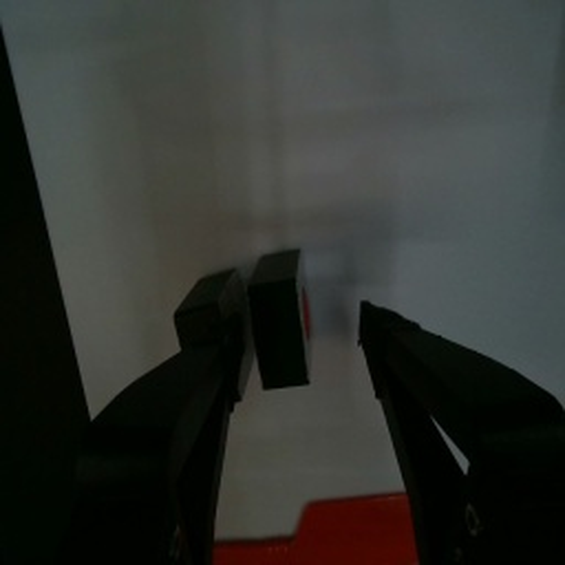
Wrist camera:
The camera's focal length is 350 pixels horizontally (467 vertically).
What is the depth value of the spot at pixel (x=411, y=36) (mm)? 147
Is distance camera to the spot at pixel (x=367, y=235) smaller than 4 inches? no
